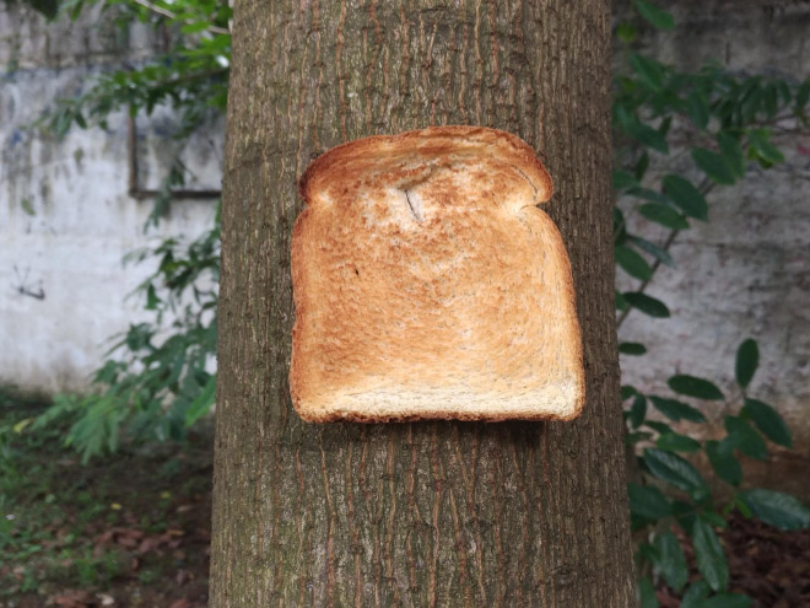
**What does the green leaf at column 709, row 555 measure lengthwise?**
close to 5.5 cm

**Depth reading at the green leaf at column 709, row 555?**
Roughly 81.0 cm.

